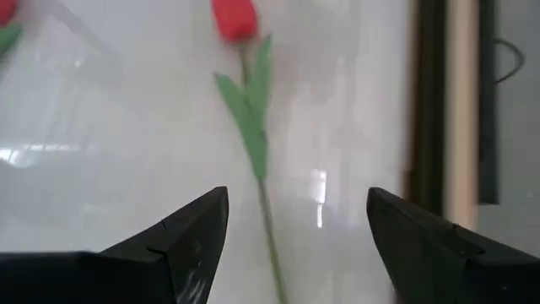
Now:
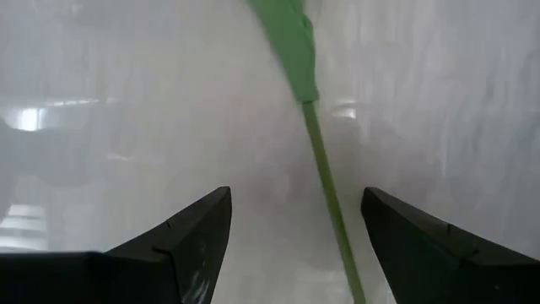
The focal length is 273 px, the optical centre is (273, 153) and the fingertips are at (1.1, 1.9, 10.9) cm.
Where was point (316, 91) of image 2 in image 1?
[266, 170]
